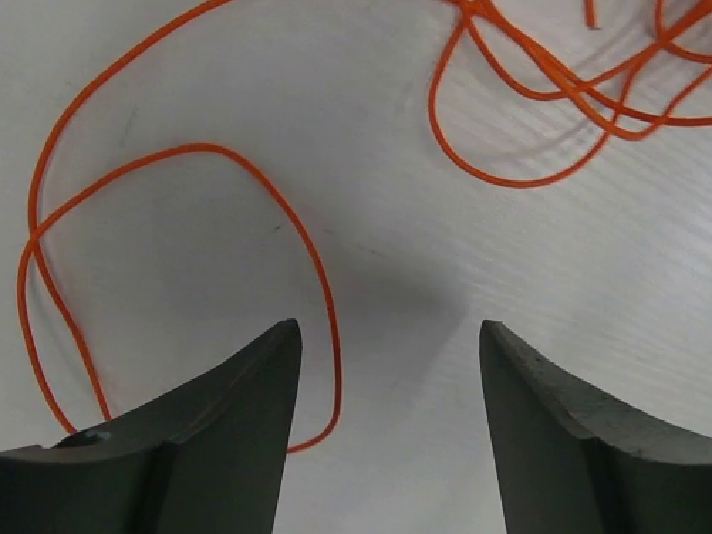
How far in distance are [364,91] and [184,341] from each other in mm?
86

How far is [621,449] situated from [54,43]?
139 mm

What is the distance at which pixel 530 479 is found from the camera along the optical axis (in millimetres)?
95

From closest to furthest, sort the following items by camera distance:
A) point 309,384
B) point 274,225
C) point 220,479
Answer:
point 220,479 → point 274,225 → point 309,384

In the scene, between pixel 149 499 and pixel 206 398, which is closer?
pixel 149 499

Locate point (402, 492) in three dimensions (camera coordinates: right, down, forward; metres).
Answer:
(0.015, 0.077, 0.187)

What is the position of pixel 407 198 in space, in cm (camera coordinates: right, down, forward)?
(1.2, -1.7, 14.1)

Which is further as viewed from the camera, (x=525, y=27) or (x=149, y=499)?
(x=525, y=27)

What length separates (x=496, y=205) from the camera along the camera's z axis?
0.142m

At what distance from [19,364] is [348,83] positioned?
0.124 meters

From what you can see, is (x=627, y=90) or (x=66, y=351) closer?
(x=627, y=90)

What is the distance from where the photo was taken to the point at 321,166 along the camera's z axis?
13.8 centimetres

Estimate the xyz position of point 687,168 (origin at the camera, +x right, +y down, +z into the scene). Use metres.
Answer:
(0.085, -0.025, 0.138)

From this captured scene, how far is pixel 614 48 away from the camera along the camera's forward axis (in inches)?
4.94

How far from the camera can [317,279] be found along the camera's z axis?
15.1 centimetres

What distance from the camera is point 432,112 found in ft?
0.434

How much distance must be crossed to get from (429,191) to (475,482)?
10.5 centimetres

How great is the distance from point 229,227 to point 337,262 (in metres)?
0.029

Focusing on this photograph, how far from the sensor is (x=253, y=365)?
109 mm

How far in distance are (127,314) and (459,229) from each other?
0.310ft

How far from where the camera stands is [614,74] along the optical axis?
12.8cm

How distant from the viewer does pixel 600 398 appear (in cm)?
8.9

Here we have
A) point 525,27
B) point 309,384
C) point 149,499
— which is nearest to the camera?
point 149,499
